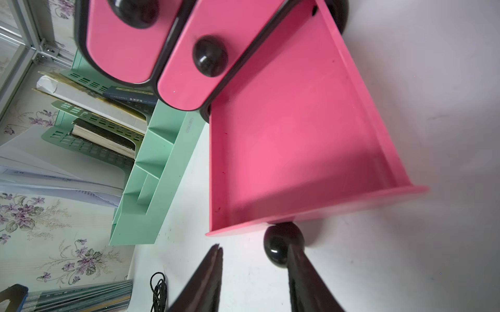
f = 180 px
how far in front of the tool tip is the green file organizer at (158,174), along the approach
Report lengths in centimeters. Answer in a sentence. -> The forward distance from the fingertips along the tool axis to the green file organizer at (158,174) is 26.9 cm.
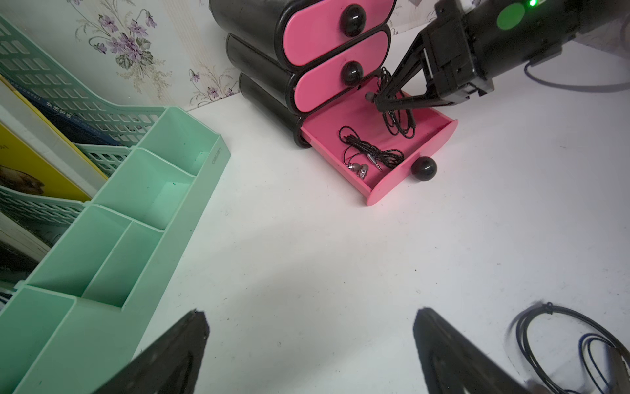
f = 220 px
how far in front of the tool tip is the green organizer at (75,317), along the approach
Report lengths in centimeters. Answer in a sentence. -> The forward distance from the fingertips along the tool axis to the green organizer at (75,317) is 5.5 cm.
